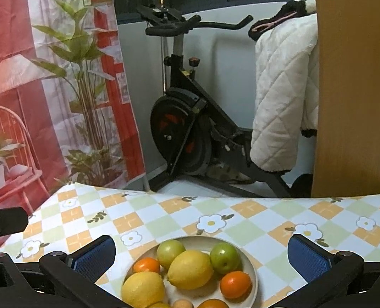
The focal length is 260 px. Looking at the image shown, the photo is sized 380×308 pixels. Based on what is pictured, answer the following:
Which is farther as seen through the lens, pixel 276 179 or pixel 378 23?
pixel 276 179

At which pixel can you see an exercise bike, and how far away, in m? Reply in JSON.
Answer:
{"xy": [193, 126], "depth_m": 1.348}

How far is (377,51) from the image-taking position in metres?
0.418

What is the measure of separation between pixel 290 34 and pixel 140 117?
1.141 m

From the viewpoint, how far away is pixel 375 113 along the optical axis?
1.560 ft

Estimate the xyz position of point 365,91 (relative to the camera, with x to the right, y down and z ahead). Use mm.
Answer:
(379, -146, 472)

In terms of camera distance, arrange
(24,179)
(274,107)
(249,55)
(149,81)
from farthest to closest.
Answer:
(149,81) > (249,55) > (24,179) > (274,107)

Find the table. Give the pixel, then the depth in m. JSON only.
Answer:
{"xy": [285, 214], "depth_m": 0.485}

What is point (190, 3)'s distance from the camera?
1.576 meters

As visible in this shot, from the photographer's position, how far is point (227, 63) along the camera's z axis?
4.682ft

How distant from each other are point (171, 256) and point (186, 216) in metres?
0.156

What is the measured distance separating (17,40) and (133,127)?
27.21 inches

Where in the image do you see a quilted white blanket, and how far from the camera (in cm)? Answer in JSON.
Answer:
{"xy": [282, 87], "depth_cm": 74.2}

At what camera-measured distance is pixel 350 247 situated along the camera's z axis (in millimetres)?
368

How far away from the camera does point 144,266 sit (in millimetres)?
371

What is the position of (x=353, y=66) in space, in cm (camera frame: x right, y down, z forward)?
(34.9, -19.9, 47.2)

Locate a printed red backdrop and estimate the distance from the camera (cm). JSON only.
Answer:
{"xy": [1, 69], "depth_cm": 76.4}

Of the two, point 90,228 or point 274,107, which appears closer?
point 90,228

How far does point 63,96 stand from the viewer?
38.84 inches

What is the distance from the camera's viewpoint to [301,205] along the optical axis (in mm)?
501

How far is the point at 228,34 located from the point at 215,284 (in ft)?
4.289
